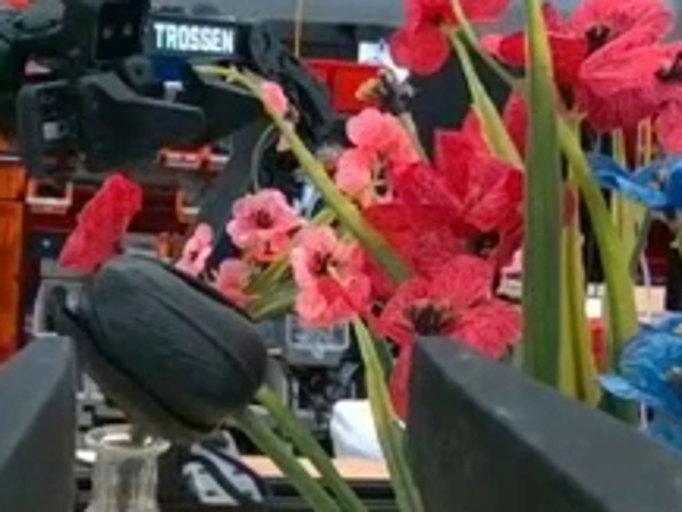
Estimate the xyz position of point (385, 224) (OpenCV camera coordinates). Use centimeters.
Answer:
(0.7, -0.6, 20.3)

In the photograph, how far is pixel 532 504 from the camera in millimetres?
82

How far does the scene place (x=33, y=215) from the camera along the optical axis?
2433 millimetres

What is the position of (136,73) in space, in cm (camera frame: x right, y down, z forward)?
(-13.3, -11.8, 64.4)

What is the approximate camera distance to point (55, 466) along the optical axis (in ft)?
0.288

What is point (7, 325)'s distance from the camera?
2447 millimetres

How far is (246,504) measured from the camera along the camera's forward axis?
32.83 inches

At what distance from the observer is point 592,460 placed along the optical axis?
0.080 meters

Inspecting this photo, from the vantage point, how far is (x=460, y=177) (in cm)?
20.0

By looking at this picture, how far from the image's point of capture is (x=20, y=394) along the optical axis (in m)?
0.086

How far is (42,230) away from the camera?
7.990 ft

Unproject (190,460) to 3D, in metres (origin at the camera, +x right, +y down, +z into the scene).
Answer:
(-0.131, 0.174, 0.873)
